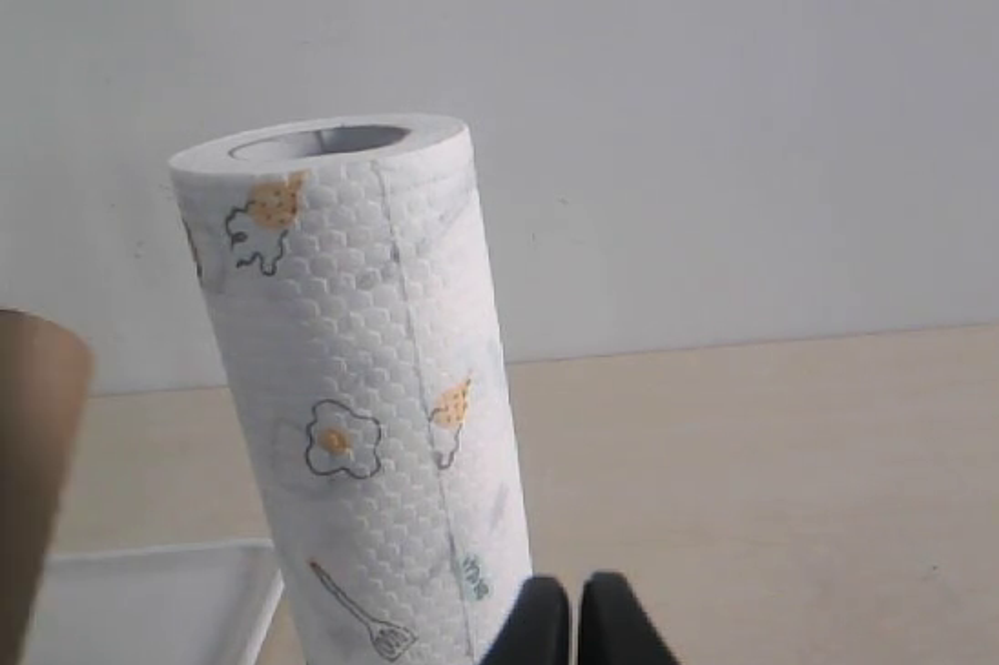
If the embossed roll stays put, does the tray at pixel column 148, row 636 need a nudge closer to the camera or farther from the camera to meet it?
closer
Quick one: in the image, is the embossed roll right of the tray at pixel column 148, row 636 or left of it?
right
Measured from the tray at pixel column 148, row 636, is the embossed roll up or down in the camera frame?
up
